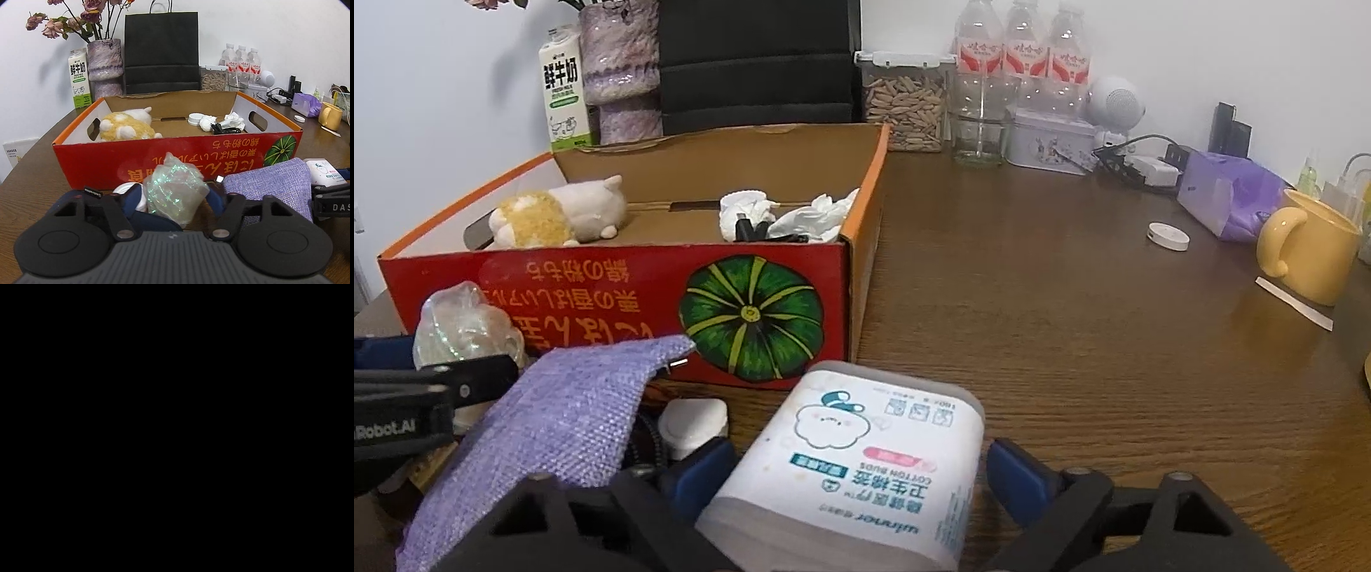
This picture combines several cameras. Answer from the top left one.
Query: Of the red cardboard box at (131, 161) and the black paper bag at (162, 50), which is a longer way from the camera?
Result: The black paper bag
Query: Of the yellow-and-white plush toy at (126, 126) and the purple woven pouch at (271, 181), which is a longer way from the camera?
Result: The yellow-and-white plush toy
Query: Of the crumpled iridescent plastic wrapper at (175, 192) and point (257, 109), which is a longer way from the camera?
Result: Point (257, 109)
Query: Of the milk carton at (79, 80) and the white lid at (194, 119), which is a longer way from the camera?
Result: The milk carton
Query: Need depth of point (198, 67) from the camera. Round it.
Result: 53 cm
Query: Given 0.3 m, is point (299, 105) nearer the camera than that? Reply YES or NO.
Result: NO
